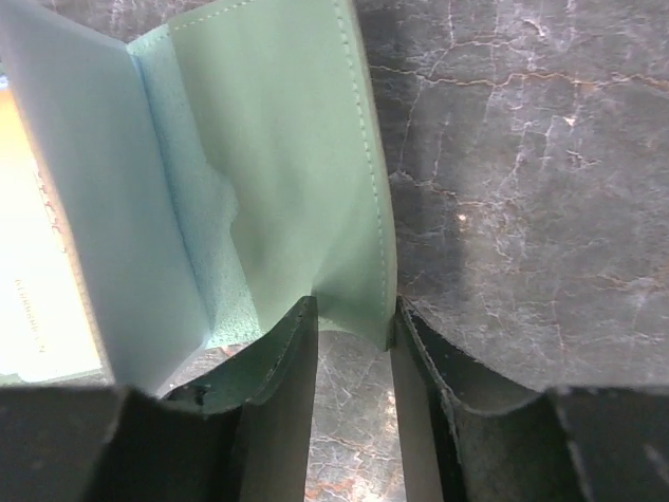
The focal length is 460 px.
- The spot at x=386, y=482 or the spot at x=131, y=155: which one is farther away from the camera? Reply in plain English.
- the spot at x=386, y=482
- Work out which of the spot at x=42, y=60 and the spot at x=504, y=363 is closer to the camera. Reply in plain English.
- The closer one is the spot at x=42, y=60.
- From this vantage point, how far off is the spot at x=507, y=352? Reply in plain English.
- Somewhere near 15.1 centimetres.
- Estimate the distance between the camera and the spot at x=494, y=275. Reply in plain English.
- The camera is 14.7 centimetres from the spot at x=494, y=275.
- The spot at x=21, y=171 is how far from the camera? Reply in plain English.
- Estimated at 14.2 centimetres.
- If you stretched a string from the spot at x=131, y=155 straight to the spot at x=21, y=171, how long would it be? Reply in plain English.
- Around 3.8 centimetres.
